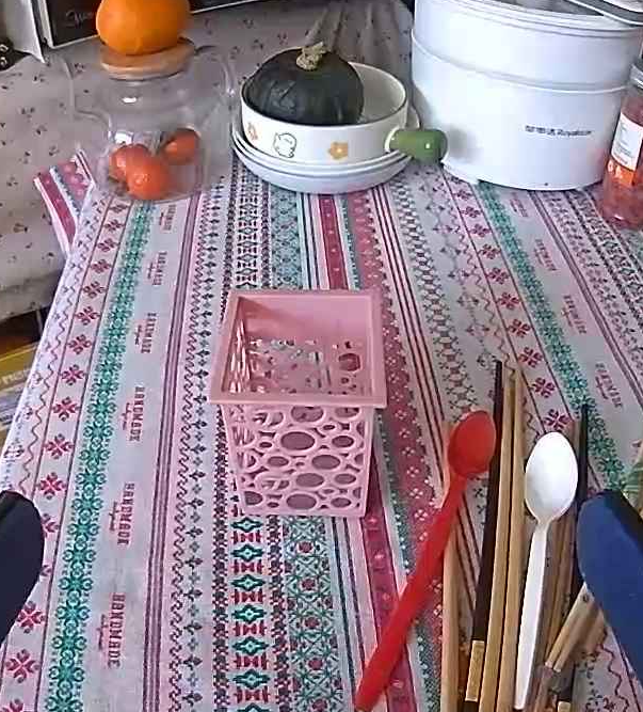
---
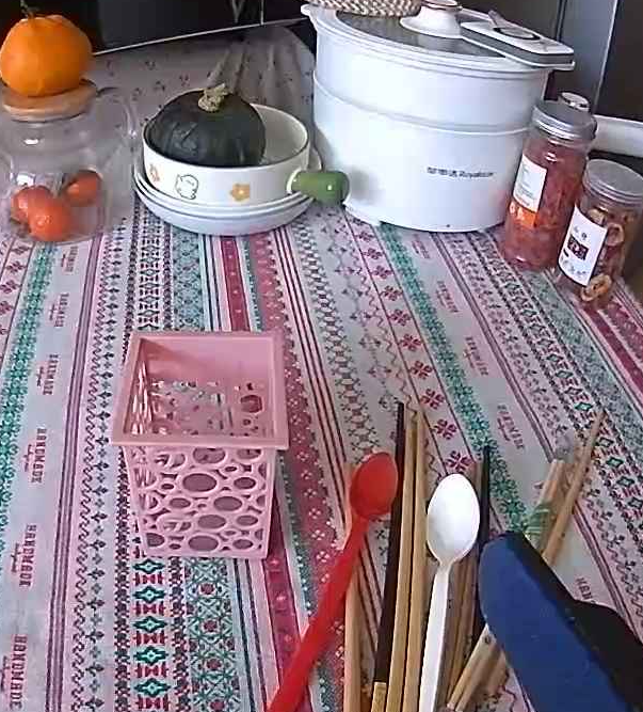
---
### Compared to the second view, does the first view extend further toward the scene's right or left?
left

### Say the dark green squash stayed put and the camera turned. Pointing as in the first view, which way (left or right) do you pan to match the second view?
right

